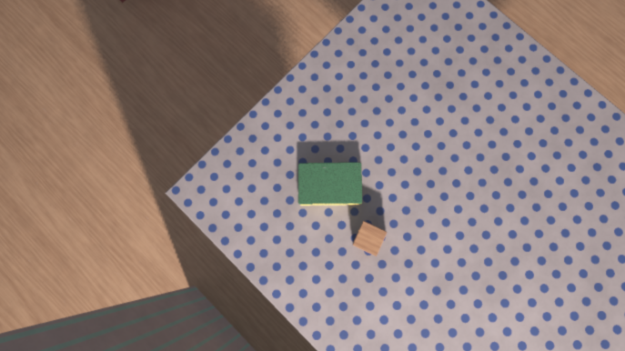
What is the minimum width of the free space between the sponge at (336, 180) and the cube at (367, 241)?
Approx. 3.0 cm.
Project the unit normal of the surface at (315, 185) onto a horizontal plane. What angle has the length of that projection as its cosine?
Approx. 90 degrees.
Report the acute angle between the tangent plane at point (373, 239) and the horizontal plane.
Approx. 0 degrees.
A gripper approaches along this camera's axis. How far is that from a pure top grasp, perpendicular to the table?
Approx. 9 degrees.
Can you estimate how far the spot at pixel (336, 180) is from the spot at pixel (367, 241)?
Approx. 11.5 cm.
